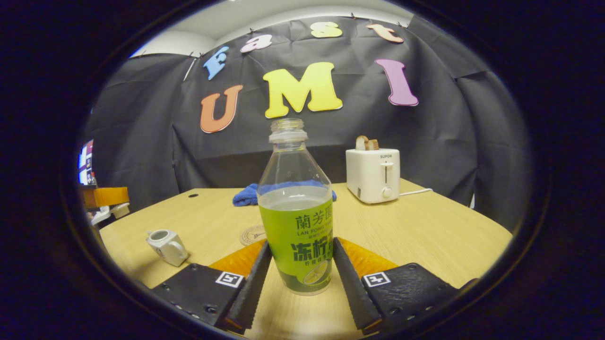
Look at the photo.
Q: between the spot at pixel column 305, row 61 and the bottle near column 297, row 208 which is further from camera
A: Between the spot at pixel column 305, row 61 and the bottle near column 297, row 208, the greater distance from the camera belongs to the spot at pixel column 305, row 61.
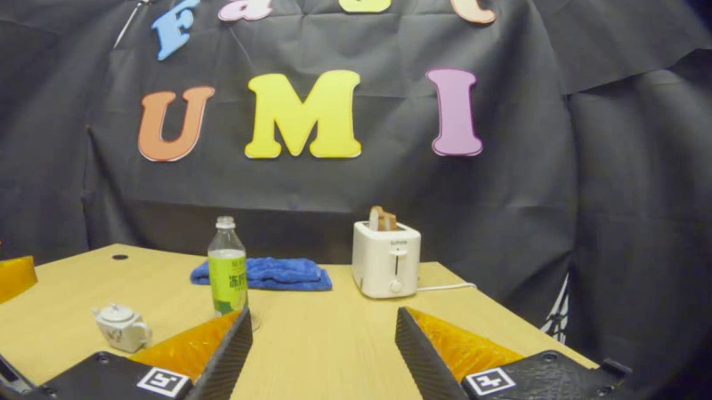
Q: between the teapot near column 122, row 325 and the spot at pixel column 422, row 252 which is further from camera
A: Between the teapot near column 122, row 325 and the spot at pixel column 422, row 252, the greater distance from the camera belongs to the spot at pixel column 422, row 252.
